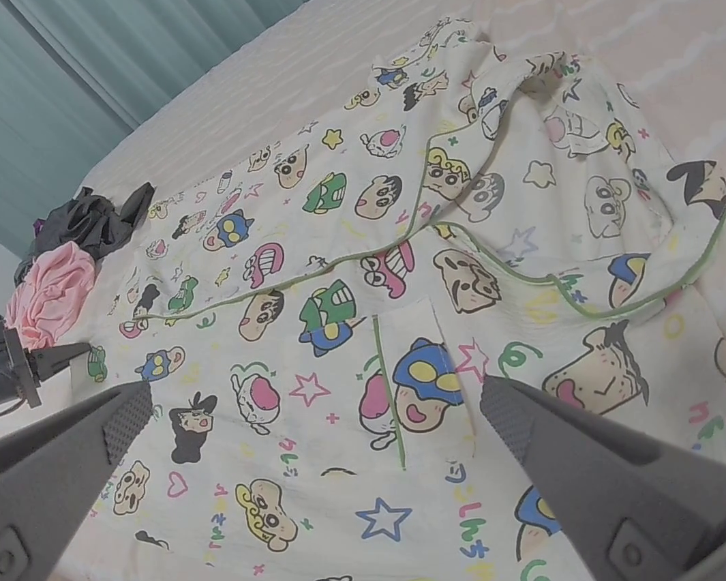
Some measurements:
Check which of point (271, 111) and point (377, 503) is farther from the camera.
point (271, 111)
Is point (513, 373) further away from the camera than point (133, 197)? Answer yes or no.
No.
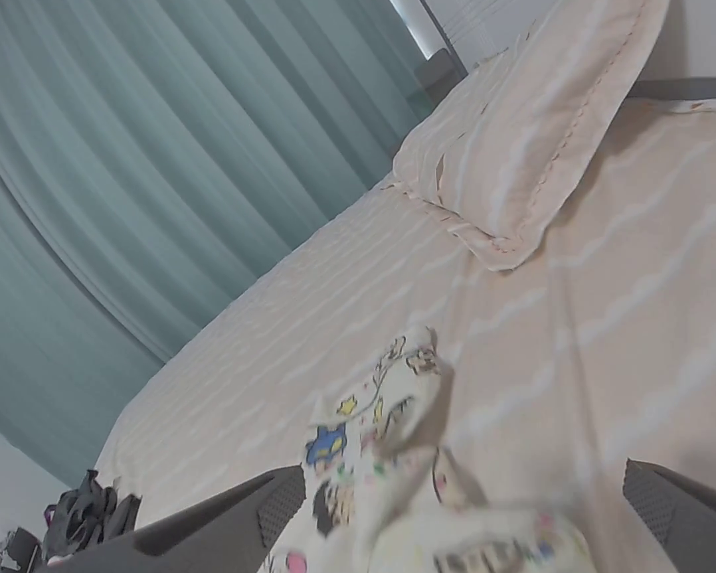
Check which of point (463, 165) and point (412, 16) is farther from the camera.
point (412, 16)
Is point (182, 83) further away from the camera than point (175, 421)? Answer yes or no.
Yes.
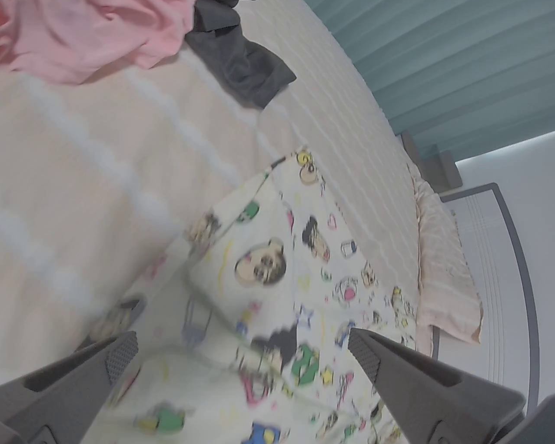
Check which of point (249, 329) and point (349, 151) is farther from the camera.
point (349, 151)
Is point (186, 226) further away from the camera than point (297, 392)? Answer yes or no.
No.
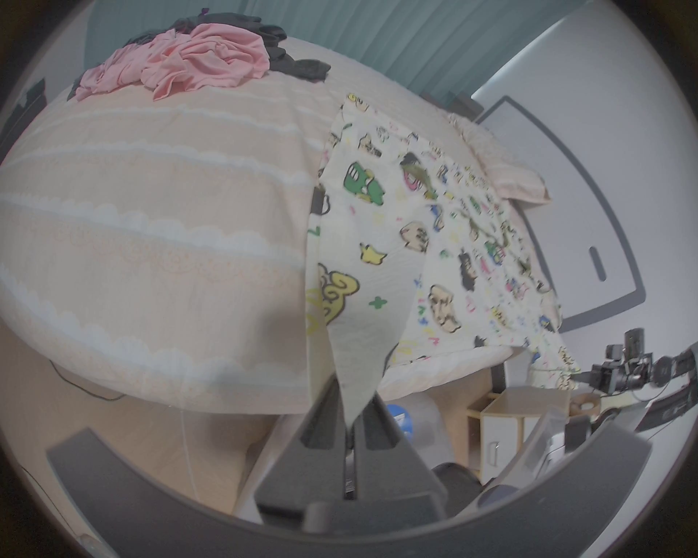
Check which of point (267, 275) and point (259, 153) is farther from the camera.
point (259, 153)
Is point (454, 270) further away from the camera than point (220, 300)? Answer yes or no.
Yes.
